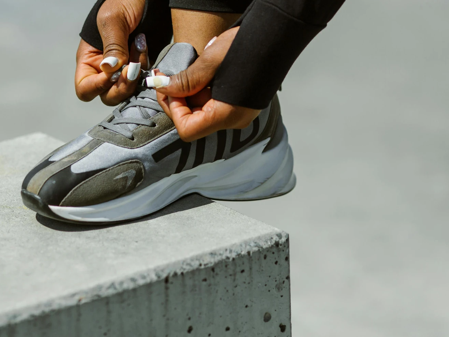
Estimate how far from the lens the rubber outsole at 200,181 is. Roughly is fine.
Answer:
124 centimetres
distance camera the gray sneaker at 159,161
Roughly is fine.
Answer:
120 centimetres
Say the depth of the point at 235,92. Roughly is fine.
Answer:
113 centimetres
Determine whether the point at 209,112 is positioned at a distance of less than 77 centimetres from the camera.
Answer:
No
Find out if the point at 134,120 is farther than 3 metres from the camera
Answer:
No
